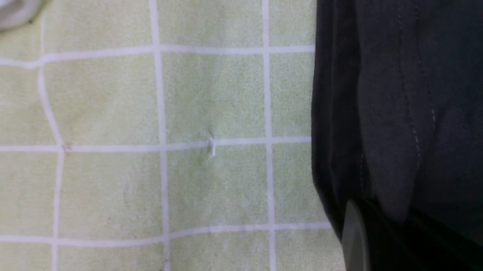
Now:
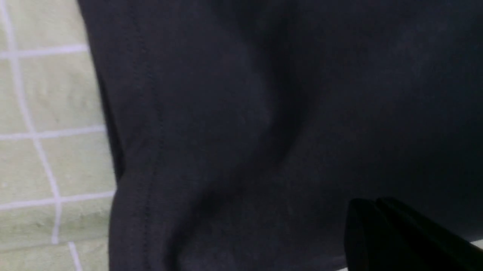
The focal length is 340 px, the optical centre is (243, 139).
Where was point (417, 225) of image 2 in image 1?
on the gripper
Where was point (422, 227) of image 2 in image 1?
on the gripper
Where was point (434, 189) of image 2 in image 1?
out of view
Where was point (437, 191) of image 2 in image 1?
out of view
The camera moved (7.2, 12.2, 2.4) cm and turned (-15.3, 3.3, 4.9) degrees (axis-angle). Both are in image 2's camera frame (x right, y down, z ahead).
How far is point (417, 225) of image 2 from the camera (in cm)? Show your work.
In image 1: it moves with the camera, so can't triangulate
Depth ≈ 9.8 cm
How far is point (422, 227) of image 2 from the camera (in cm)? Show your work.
In image 1: it moves with the camera, so can't triangulate
Depth ≈ 9.7 cm
